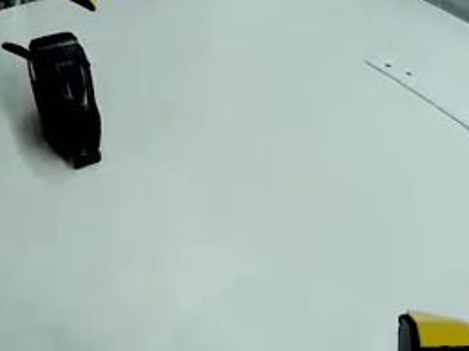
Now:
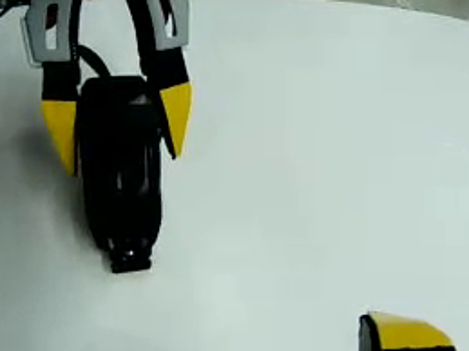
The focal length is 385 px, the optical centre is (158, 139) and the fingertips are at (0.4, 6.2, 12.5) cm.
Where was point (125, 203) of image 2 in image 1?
[74, 116]
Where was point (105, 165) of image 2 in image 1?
[55, 80]
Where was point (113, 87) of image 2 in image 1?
[47, 40]
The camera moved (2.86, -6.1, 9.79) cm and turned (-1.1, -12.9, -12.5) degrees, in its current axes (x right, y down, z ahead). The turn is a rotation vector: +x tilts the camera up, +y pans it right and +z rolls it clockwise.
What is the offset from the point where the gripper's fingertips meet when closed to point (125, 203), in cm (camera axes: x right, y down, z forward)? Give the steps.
In image 1: (74, 116)
Lens distortion: small
With the camera's turn undone = (74, 116) rotated by (1.1, 12.9, 12.5) degrees = (169, 101)
Disparity in y = 101 − 203 = -102 px
Pixels from centre = 101 − 139 = -38 px
Depth = (focal length × move down − pixels from centre × move ahead) / disparity = (385 × (-6.1) − (-38) × 9.79) / (-102) = (-2348.5 − (-372.02)) / (-102) = -1976.48 / (-102) = 19.4 cm
Right of the camera = (x − centre x) × depth / focal length = (125 − 158) × 19.4 / 385 = -1.7 cm
Down from the camera = (y − centre y) × depth / focal length = (203 − 139) × 19.4 / 385 = 3.2 cm
From the fingertips = (right, down, depth) − fingertips = (-1.7, 3.2, 19.4) − (0.4, 6.2, 12.5) = (-2.1, -3.0, 6.9) cm
Between the fingers? no
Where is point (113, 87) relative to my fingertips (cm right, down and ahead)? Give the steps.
In image 1: (47, 40)
Lens distortion: too large to triangulate
Estimated depth ≈ 21.1 cm
Right of the camera = (x − centre x) × depth / focal length = (113 − 158) × 21.1 / 385 = -2.5 cm
Down from the camera = (y − centre y) × depth / focal length = (87 − 139) × 21.1 / 385 = -2.8 cm
From the fingertips = (right, down, depth) − fingertips = (-2.5, -2.8, 21.1) − (0.4, 6.2, 12.5) = (-2.9, -9.0, 8.6) cm
Between the fingers? no
